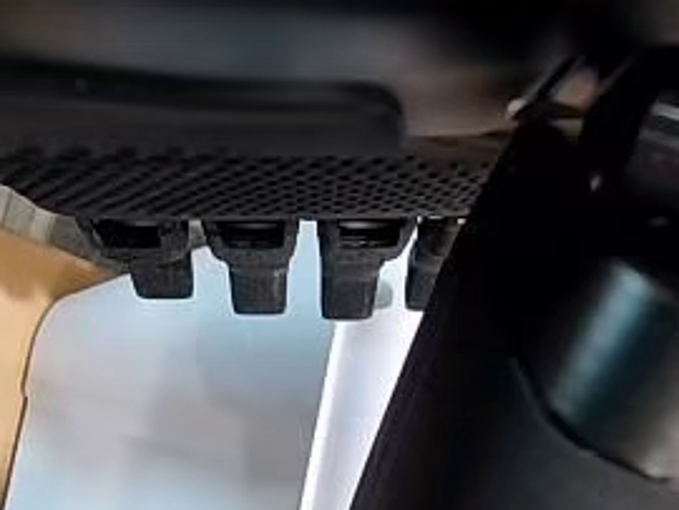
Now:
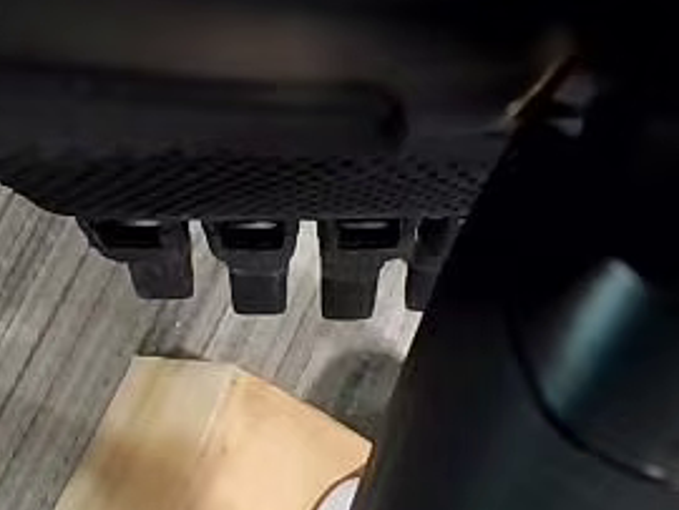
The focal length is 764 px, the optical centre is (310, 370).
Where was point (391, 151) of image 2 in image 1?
on the gripper
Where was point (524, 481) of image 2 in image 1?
on the gripper
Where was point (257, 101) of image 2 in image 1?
on the gripper
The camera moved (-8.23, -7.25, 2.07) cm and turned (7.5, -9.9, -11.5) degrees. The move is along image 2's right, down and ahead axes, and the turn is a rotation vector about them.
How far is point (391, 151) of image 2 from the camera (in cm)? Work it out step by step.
Same point in image 1: it moves with the camera, so can't triangulate
Depth ≈ 6.9 cm
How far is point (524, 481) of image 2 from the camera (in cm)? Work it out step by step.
Same point in image 1: it moves with the camera, so can't triangulate
Depth ≈ 6.2 cm
